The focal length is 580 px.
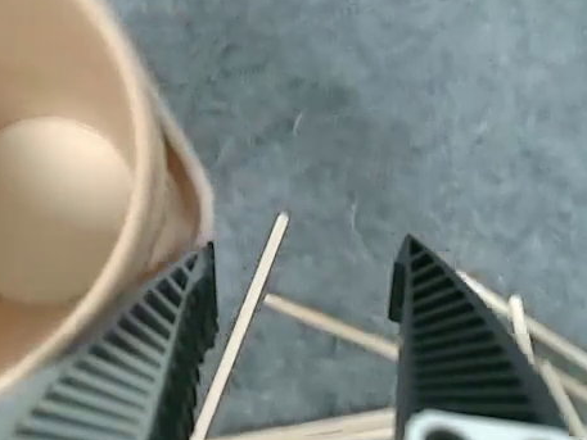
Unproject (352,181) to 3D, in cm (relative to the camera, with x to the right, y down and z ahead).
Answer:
(3.0, -1.9, 29.1)

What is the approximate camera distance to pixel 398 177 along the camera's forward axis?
296 mm

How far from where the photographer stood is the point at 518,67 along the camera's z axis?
1.002 feet

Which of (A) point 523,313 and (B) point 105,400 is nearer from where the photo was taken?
(B) point 105,400

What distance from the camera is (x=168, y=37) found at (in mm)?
281

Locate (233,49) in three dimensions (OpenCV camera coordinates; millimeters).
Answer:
(-30, -85, 285)

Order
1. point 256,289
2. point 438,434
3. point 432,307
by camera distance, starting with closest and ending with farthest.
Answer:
point 438,434 → point 432,307 → point 256,289

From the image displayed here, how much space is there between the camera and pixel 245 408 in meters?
0.272

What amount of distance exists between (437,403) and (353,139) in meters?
0.216

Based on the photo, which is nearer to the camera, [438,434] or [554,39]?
[438,434]

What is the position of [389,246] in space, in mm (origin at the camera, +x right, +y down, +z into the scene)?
(48, 13, 293)

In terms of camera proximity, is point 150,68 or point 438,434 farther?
point 150,68

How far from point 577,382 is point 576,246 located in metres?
0.066

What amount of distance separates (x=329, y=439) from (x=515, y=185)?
6.16 inches

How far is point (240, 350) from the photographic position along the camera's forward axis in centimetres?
27.5

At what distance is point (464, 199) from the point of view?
0.301 m

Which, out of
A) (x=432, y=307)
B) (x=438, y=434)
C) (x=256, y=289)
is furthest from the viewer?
(x=256, y=289)

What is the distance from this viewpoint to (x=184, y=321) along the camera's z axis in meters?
0.106

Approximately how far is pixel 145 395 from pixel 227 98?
0.213 m

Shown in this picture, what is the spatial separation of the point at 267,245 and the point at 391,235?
63mm

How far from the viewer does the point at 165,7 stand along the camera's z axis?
11.11 inches

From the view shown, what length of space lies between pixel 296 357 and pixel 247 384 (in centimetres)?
2.6

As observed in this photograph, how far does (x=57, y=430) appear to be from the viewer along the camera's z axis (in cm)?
8.1
